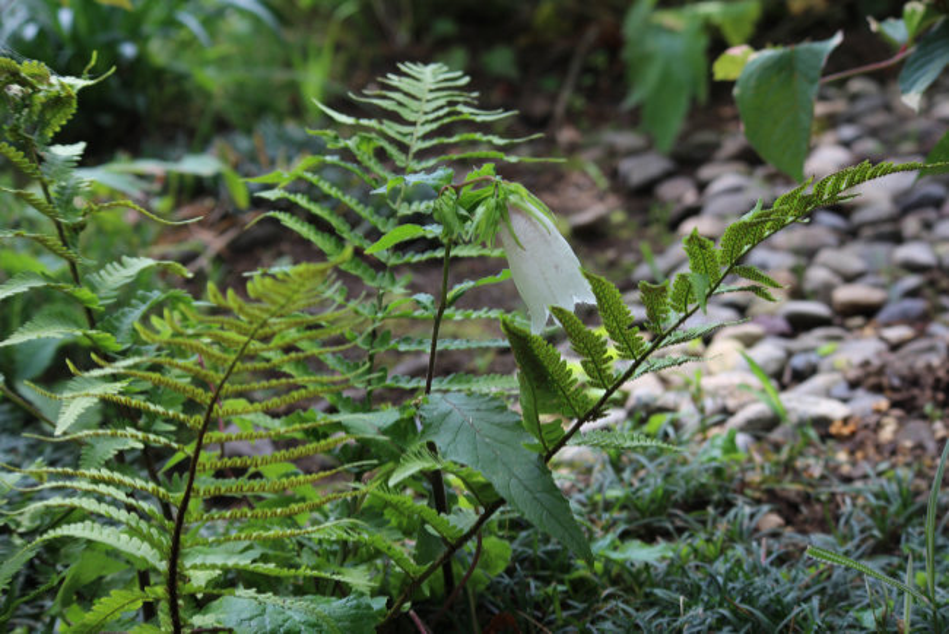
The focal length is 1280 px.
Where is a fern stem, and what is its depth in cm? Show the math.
Location: (546, 455)
Endpoints: (383, 621), (762, 238)
Apparent span = sqrt((762 - 383)**2 + (621 - 238)**2) = 539 px
Physical span ~ 22.7 cm
Distance from the camera = focal length * physical span / apparent span = 1280 * 22.7 / 539 = 53.9 cm
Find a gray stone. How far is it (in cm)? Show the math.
Location: (793, 409)
Endpoints: (726, 421), (847, 406)
Apparent span = sqrt((847 - 726)**2 + (421 - 406)**2) = 122 px
Physical span ~ 8.5 cm
Distance from the camera = focal length * physical span / apparent span = 1280 * 8.5 / 122 = 89.2 cm
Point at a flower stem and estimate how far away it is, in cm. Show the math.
Location: (428, 390)
Endpoints: (446, 244), (446, 592)
Apparent span = 592 - 244 = 348 px
Physical span ~ 15.9 cm
Distance from the camera = focal length * physical span / apparent span = 1280 * 15.9 / 348 = 58.5 cm
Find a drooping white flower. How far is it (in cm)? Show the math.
Location: (542, 265)
Endpoints: (514, 206), (567, 308)
Apparent span = sqrt((567 - 514)**2 + (308 - 206)**2) = 115 px
Physical span ~ 4.8 cm
Distance from the camera = focal length * physical span / apparent span = 1280 * 4.8 / 115 = 53.4 cm
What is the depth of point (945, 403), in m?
0.884
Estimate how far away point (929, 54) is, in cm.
70.2
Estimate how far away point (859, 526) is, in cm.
74.9
